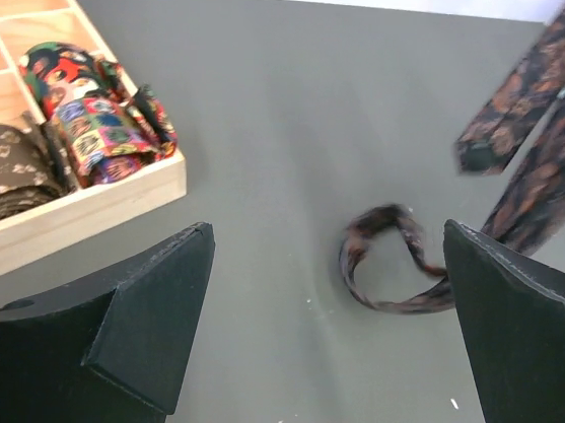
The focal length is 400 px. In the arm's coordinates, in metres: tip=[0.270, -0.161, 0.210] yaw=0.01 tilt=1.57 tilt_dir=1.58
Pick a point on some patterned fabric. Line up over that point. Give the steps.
Patterned fabric: at (27, 185)
Going straight down, the gripper lands at: (256, 373)
Gap right in the picture ≈ -0.170 m
Gap up in the picture ≈ 0.085 m
Picture right, in the arm's axes = (cos(yaw), sin(yaw)) = (cos(0.01), sin(0.01)) = (1.000, 0.010)
Picture up, in the arm's axes = (-sin(yaw), cos(yaw)) = (-0.010, 1.000)
Move = gap right × picture right + gap up × picture up = -0.170 × (1.000, 0.010) + 0.085 × (-0.010, 1.000) = (-0.171, 0.083) m
Goal = tip + move = (0.270, -0.161) + (-0.171, 0.083) = (0.099, -0.078) m
Distance to move = √((-0.171)² + 0.083²) = 0.190 m
Lined up to begin with (within 0.02 m)? 0.190 ≥ 0.02, so no
